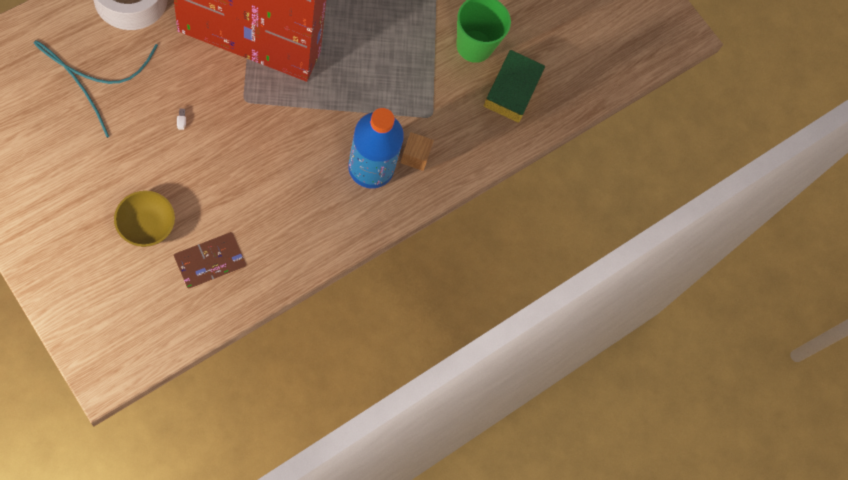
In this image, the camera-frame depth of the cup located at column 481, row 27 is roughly 178 centimeters.
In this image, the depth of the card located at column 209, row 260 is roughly 161 centimeters.
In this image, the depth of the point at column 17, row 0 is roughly 260 centimeters.
